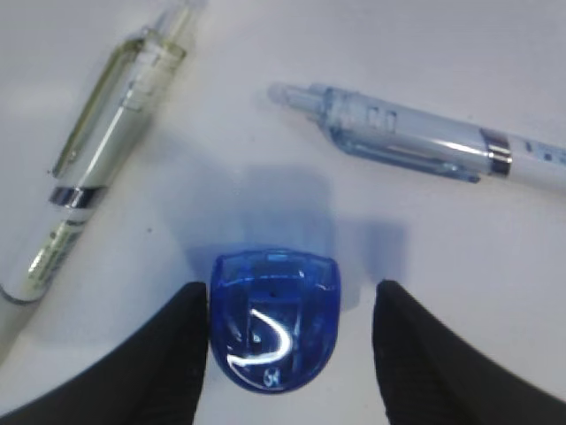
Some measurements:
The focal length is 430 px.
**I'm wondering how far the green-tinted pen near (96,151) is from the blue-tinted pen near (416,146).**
8 centimetres

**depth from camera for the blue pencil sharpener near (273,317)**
12 centimetres

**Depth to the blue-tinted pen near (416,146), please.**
11 centimetres

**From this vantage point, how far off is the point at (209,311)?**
12 centimetres

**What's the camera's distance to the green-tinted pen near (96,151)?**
11 centimetres

